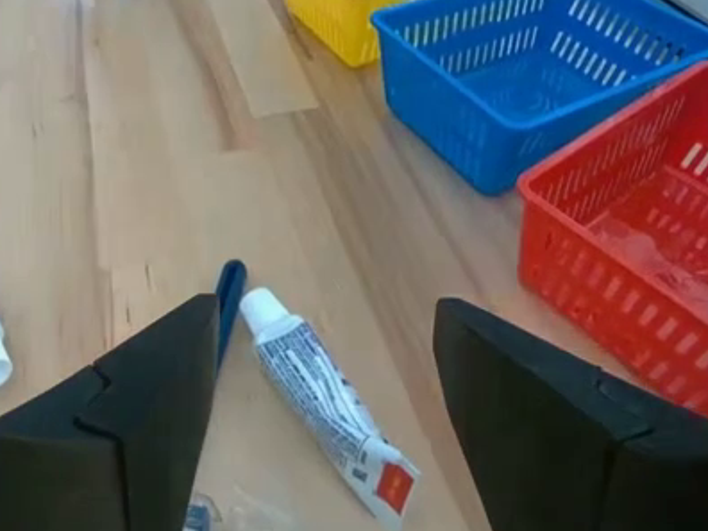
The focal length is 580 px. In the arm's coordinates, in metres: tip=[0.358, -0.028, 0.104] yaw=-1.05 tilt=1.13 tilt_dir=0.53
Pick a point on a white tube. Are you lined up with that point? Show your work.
White tube: pixel (315, 397)
Where the gripper would land, going straight down: (318, 519)
Gap right in the image ~ 0.000 m
Gap up in the image ~ 0.031 m
Image right, in the arm's axes = (cos(yaw), sin(yaw)) = (cos(-1.05), sin(-1.05)) = (0.498, -0.867)
Image up, in the arm's axes = (-sin(yaw), cos(yaw)) = (0.867, 0.498)
Move = gap right * image right + gap up * image up = 0.000 * (0.498, -0.867) + 0.031 * (0.867, 0.498) = (0.027, 0.015) m
Goal = tip + move = (0.358, -0.028) + (0.027, 0.015) = (0.385, -0.013) m
Length of the move = sqrt(0.027**2 + 0.015**2) = 0.031 m
Lined up (within 0.02 m)? 0.031 >= 0.02, so no
